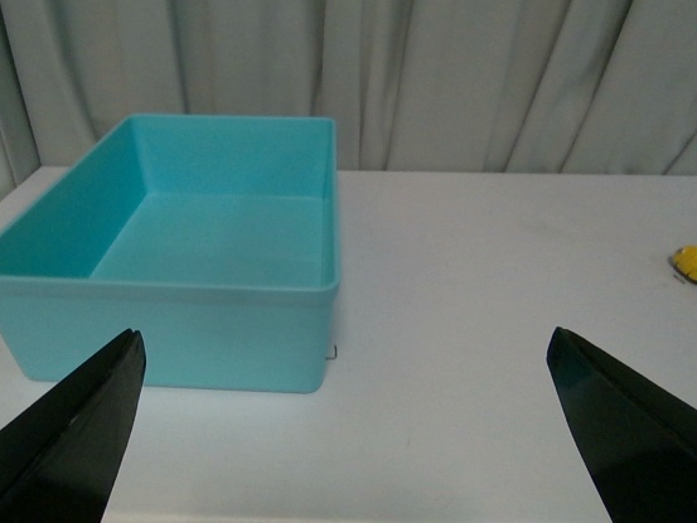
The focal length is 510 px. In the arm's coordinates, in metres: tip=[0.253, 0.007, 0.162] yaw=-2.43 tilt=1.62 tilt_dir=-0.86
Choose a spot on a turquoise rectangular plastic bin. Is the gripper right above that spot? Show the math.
Turquoise rectangular plastic bin: pixel (231, 271)
Going straight down, the gripper lands: below the picture
Offset right in the picture ≈ -0.065 m
Offset up in the picture ≈ 0.345 m
Picture right, in the arm's axes = (cos(yaw), sin(yaw)) = (cos(-2.43), sin(-2.43)) = (-0.757, -0.653)
Picture up, in the arm's axes = (-sin(yaw), cos(yaw)) = (0.653, -0.757)
Move = offset right × picture right + offset up × picture up = -0.065 × (-0.757, -0.653) + 0.345 × (0.653, -0.757) = (0.274, -0.219) m
New position = tip + move = (0.253, 0.007) + (0.274, -0.219) = (0.527, -0.212) m
Length of the move = √(0.274² + (-0.219)²) = 0.351 m
Lined up (within 0.02 m)? 0.351 ≥ 0.02, so no
